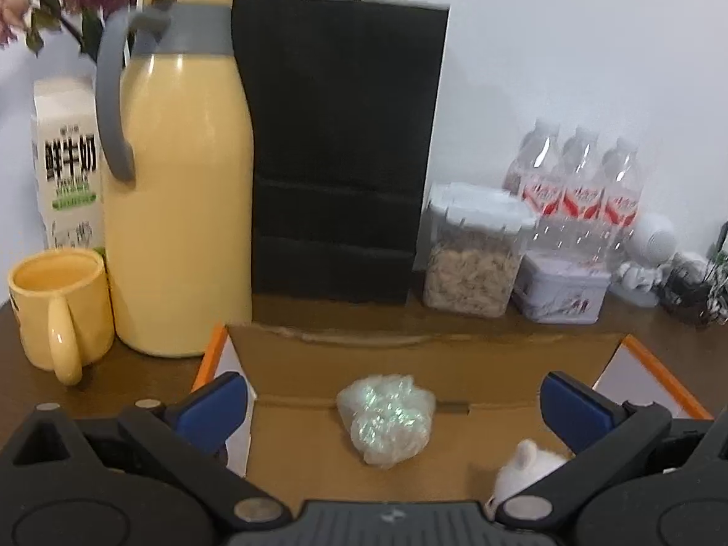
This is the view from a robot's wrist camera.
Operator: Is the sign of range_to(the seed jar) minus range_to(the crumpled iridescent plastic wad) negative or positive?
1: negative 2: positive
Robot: 2
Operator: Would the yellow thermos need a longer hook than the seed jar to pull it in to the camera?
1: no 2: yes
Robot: 1
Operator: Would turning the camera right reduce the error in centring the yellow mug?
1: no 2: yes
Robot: 1
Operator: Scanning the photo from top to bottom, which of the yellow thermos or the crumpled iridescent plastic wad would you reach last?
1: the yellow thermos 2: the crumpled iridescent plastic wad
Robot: 2
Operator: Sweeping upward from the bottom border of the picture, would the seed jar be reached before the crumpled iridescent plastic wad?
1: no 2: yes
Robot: 1
